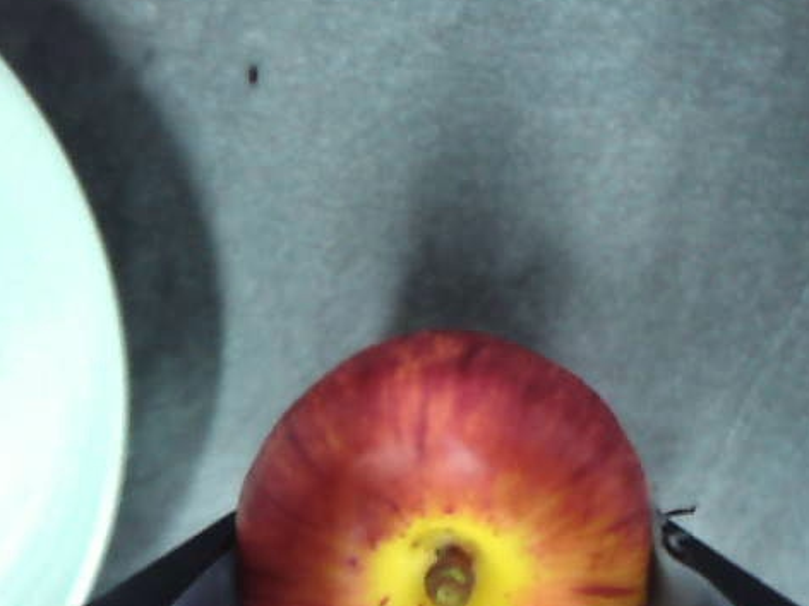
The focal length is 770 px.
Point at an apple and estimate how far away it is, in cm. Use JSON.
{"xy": [444, 509], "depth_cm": 10.6}
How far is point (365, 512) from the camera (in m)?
0.11
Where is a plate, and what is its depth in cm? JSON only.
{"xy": [7, 367], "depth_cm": 18.0}
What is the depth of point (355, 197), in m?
0.17
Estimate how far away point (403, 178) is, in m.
0.17
